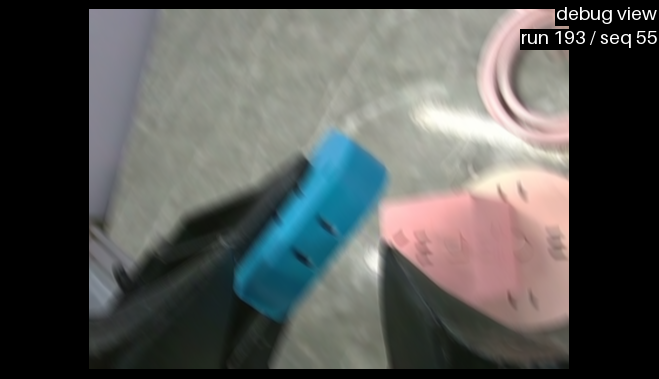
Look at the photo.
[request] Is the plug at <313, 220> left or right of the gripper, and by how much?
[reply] right by 3 millimeters
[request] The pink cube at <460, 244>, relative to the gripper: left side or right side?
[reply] right
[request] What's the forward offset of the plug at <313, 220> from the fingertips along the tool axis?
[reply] ~9 millimeters
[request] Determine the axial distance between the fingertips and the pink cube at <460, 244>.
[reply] ~59 millimeters
